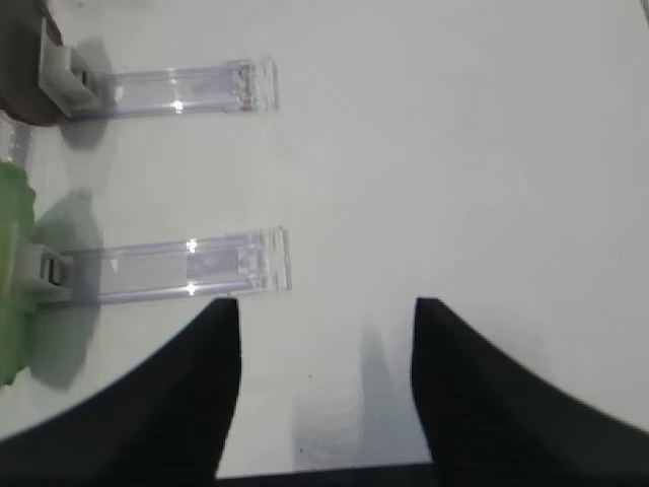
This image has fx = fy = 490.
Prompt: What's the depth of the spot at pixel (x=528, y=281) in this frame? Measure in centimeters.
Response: 30.7 cm

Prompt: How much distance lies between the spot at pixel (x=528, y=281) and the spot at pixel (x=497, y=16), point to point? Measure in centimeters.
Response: 20.2 cm

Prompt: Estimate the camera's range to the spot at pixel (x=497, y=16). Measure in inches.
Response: 14.7 in

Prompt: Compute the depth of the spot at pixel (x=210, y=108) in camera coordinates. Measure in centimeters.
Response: 34.2 cm

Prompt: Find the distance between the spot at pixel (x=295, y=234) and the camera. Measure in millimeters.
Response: 312 mm

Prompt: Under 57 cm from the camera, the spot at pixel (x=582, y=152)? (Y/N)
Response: Y

